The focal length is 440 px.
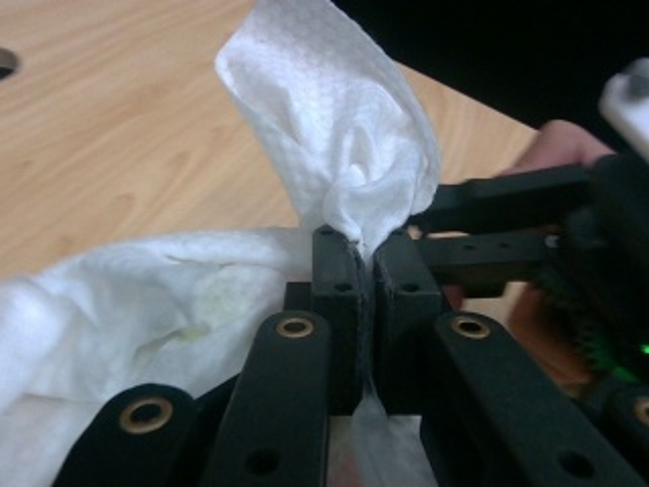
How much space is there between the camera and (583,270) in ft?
0.40

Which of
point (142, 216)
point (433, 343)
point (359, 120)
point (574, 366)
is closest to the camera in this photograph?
point (433, 343)

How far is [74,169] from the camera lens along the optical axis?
265 millimetres

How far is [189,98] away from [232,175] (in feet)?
0.28

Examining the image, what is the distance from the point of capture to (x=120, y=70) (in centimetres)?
33.0

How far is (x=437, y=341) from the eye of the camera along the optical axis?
0.07 metres

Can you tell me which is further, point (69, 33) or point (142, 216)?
point (69, 33)

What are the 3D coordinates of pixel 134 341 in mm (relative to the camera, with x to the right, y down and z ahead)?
(-85, 44, 195)

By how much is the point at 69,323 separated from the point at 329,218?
0.15m

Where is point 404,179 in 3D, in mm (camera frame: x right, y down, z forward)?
(20, -16, 108)

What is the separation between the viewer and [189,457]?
2.15 inches

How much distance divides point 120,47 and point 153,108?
0.08m

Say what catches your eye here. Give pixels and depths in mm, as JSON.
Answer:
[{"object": "white wet wipe", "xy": [333, 122], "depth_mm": 120}]

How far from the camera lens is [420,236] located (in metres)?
0.15

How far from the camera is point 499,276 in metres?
0.14

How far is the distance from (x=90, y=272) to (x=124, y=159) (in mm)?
103

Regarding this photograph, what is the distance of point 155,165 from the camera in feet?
0.92

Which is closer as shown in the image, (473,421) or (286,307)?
(473,421)
